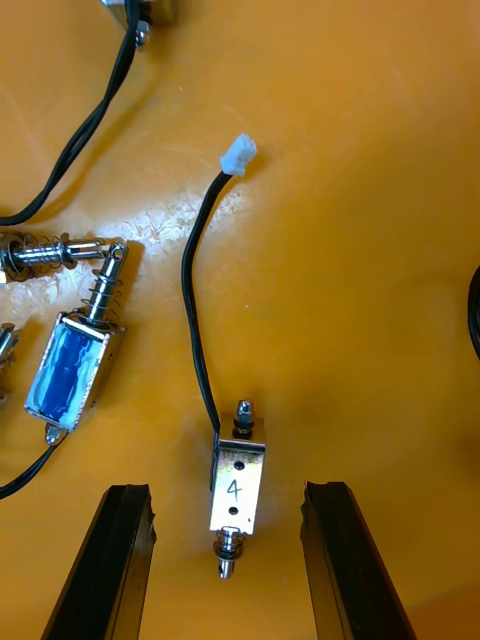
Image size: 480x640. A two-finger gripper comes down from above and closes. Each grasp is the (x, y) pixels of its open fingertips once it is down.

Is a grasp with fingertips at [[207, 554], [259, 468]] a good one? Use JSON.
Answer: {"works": false, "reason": "too_narrow"}

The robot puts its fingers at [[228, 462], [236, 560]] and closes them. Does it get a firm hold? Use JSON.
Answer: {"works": false, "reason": "too_narrow"}

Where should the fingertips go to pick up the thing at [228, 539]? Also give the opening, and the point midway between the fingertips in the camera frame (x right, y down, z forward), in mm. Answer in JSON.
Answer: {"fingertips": [[179, 482], [291, 492]], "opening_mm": 35, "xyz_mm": [1, 55, 122]}

